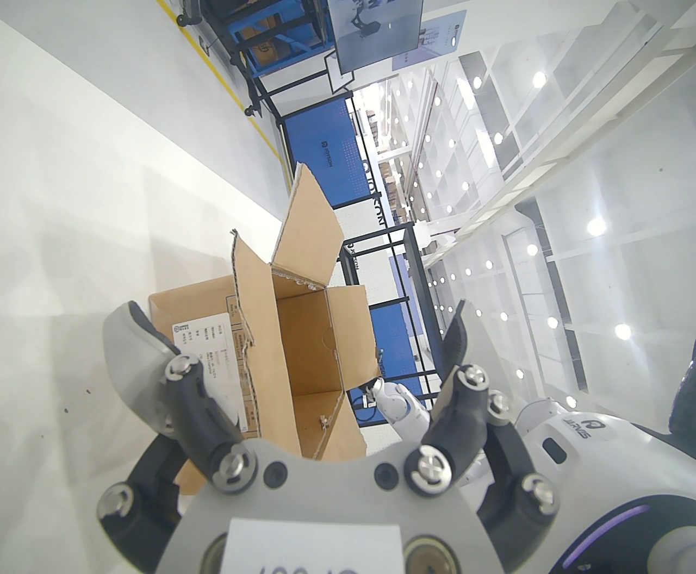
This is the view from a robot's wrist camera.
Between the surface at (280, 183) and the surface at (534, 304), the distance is 4.97 m.
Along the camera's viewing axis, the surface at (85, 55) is 0.91 m out.
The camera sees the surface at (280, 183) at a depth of 3.12 m.
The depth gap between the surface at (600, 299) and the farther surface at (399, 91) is 1.06 m.
